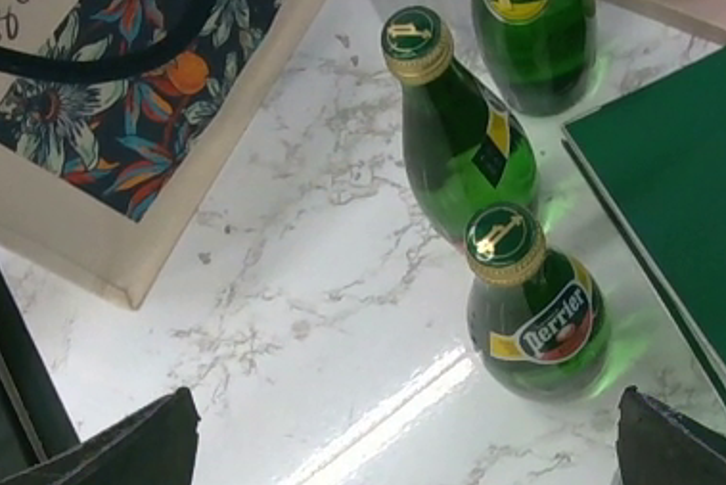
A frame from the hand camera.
Prompt: Pushing the bottle cap at (504, 238) rightward: does that bring it nearer the image centre?
Response: No.

Prompt: With scissors working up from the picture's bottom, which of the green-capped bottle at (470, 161) or the bottle cap at (504, 238) do they reach first?
Response: The bottle cap.

